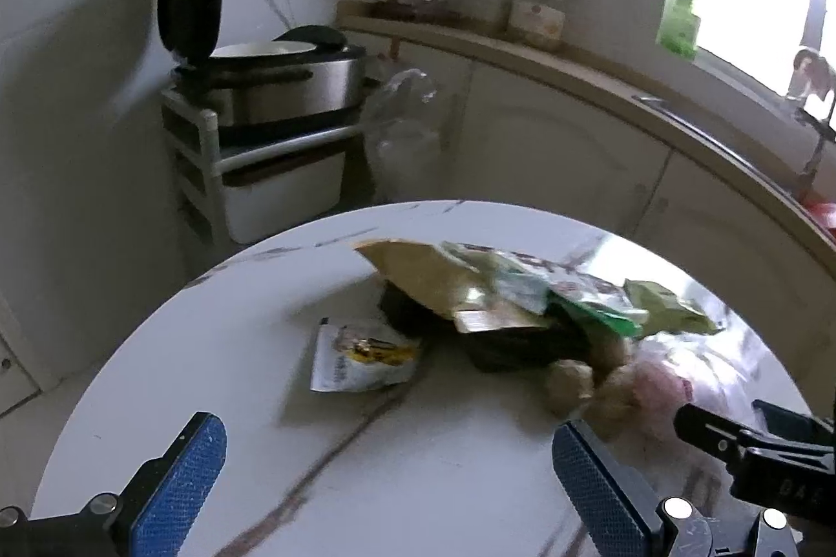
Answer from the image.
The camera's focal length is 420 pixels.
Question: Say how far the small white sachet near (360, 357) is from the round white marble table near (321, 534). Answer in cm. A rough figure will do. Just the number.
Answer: 10

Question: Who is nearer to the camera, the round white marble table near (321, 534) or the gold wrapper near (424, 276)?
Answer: round white marble table

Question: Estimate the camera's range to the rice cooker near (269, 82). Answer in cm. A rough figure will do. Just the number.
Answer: 64

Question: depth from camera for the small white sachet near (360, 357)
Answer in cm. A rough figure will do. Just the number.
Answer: 22

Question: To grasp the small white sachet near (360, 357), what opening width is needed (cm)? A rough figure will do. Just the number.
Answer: 6

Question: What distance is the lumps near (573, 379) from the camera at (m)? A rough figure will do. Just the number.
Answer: 0.21

